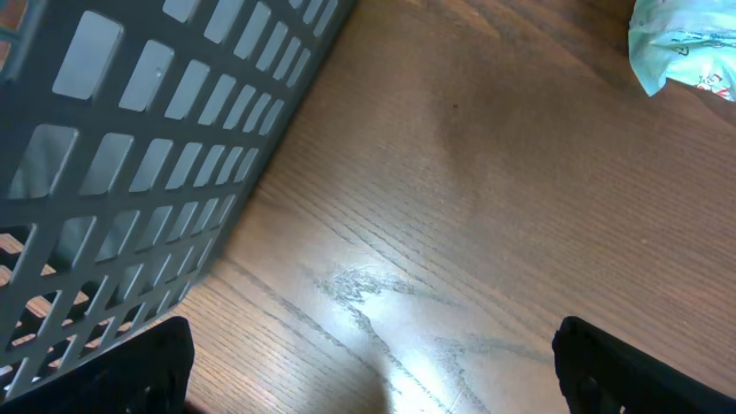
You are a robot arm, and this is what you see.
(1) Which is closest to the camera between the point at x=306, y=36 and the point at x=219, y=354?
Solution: It's the point at x=306, y=36.
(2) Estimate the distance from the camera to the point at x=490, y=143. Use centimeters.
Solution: 27.0 cm, roughly.
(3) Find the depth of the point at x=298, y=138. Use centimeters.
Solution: 29.6 cm.
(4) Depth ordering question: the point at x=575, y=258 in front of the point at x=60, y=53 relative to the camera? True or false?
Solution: false
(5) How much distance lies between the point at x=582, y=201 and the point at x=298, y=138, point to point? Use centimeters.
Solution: About 21.4 cm, straight-line.
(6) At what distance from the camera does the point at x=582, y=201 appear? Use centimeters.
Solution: 25.9 cm or so.
